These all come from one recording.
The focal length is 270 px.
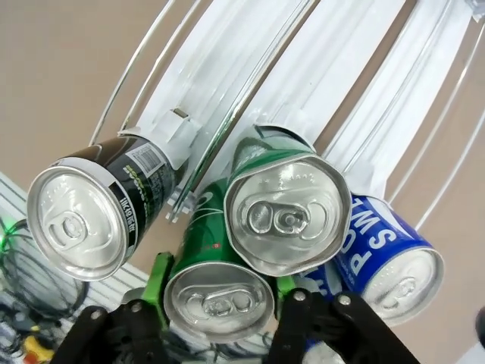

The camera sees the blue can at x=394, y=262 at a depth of 4 inches.
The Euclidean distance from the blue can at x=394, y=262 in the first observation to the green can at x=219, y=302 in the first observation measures 3 inches.
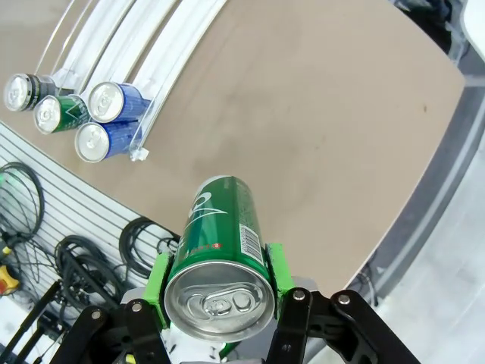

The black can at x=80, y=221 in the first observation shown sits 4 inches from the camera.
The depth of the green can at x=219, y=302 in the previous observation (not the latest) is 4 inches.
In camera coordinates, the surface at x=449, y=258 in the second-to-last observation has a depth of 11 inches.
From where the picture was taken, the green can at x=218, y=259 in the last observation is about 4 inches away.
